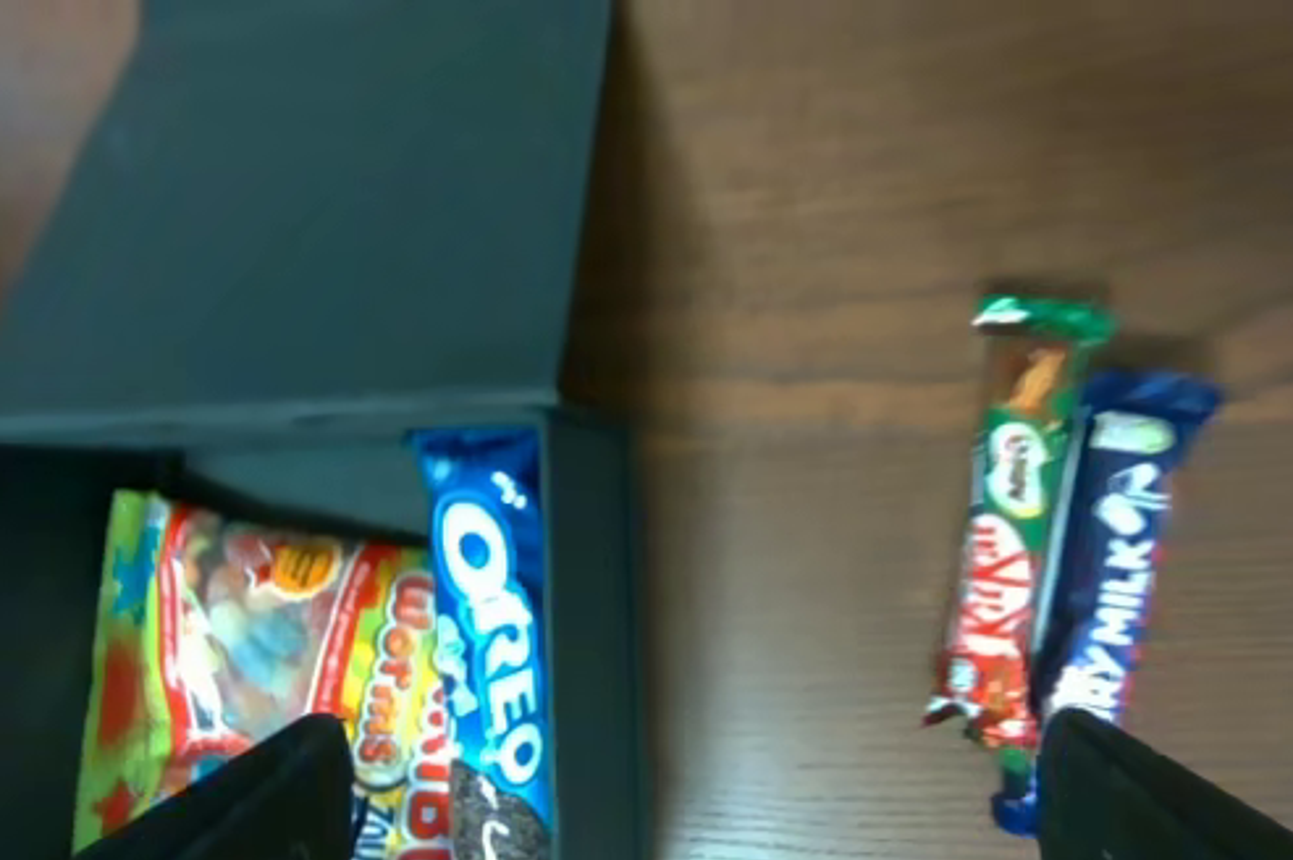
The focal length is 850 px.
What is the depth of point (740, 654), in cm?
29.2
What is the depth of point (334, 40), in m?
0.310
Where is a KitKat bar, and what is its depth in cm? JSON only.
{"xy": [1042, 331], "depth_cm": 25.5}
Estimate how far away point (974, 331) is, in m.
0.277
